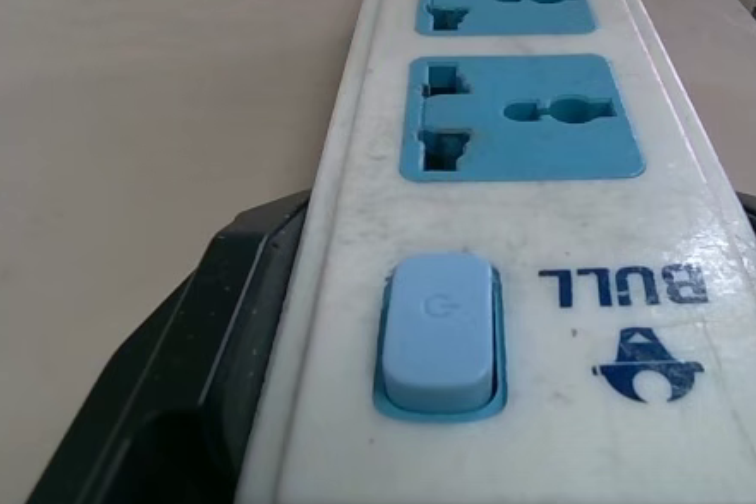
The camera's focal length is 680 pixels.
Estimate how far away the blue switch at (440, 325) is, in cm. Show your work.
Actual size ≈ 1.8 cm
Endpoints: (440, 252), (440, 420)
Size in the image = 420 − 252 = 168 px
Depth = focal length × actual size ÷ size in the image = 680 × 1.8 ÷ 168 = 7.3 cm
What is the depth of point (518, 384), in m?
0.066
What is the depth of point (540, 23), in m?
0.126
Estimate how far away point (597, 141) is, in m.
0.096
